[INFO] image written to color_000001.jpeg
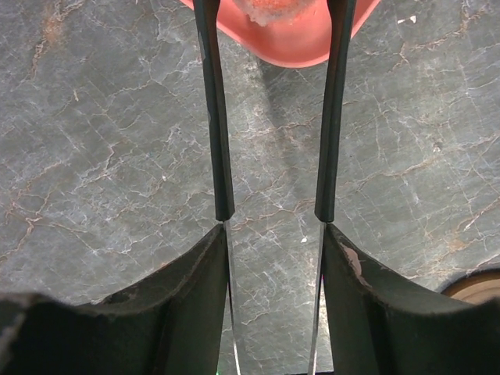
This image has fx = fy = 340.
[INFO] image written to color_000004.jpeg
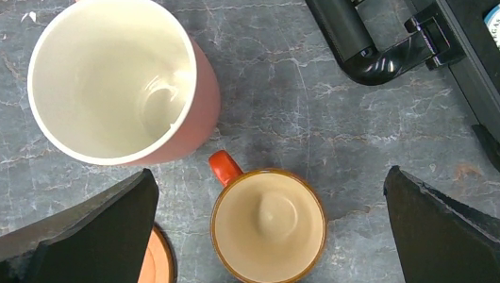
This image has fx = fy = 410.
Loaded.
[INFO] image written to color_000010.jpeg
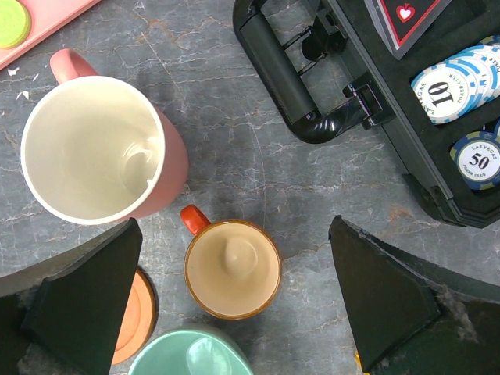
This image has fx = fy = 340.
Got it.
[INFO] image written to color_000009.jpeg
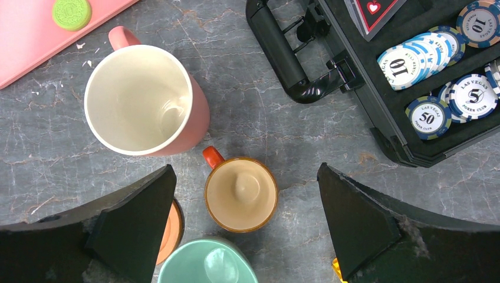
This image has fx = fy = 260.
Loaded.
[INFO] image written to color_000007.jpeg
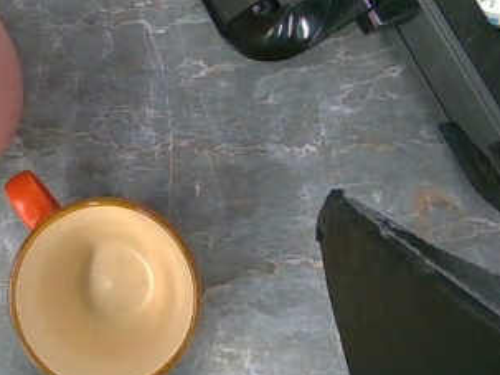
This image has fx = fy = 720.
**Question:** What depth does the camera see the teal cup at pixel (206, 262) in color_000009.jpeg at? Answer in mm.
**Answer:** 269

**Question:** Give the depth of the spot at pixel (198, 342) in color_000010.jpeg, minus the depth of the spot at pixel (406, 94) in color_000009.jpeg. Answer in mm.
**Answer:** 42

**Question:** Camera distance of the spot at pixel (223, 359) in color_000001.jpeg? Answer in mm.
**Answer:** 329

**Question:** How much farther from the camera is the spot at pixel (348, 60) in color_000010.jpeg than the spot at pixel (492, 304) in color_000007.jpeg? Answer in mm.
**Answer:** 153

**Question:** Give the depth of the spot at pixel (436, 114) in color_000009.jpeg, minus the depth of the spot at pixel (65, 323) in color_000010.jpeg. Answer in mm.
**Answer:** 144

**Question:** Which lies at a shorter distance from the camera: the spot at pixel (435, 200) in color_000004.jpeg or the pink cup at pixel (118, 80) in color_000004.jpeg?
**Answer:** spot at pixel (435, 200) in color_000004.jpeg

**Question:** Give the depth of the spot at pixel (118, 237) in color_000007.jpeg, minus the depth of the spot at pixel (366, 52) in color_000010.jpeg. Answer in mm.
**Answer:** 50

